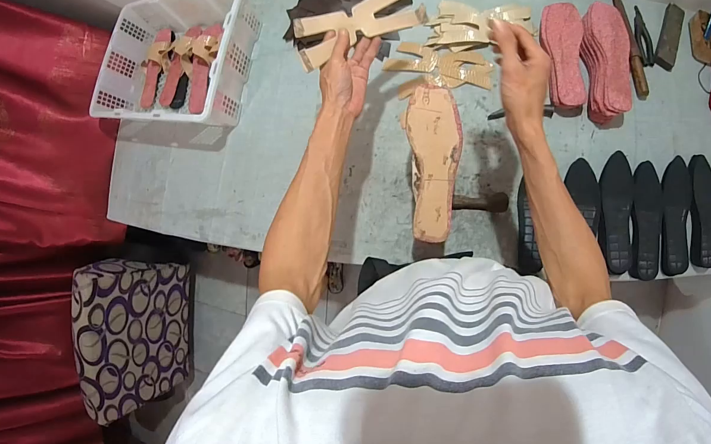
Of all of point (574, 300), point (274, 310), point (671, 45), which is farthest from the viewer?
point (671, 45)

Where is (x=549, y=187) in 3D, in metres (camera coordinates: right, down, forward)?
(0.221, -0.034, 0.378)

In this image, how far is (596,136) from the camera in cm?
62.2

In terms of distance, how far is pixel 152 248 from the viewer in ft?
5.82

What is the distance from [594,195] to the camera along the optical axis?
1.972 feet

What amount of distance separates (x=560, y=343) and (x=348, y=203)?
0.57 metres

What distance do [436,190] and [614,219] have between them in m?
0.39

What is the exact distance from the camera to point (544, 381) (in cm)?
19.6

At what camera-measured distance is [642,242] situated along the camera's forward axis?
22.27 inches

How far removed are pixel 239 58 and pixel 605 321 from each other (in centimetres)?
85.4

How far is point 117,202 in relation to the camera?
3.046ft

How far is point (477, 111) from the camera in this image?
696mm

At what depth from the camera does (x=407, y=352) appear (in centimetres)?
24.2

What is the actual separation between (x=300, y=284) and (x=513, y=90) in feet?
1.06

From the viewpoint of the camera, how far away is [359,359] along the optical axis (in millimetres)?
253

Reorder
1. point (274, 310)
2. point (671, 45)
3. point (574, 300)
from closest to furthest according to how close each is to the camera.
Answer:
point (274, 310) → point (574, 300) → point (671, 45)

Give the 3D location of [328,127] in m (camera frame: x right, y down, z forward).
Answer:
(-0.037, -0.126, 0.478)

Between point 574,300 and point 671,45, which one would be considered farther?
point 671,45

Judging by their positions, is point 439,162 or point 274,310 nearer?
point 274,310

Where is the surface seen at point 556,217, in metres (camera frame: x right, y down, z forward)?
(0.230, 0.001, 0.378)

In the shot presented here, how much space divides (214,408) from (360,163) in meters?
0.60

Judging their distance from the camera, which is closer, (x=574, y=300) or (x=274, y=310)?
(x=274, y=310)

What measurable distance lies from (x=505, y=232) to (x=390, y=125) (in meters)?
0.33
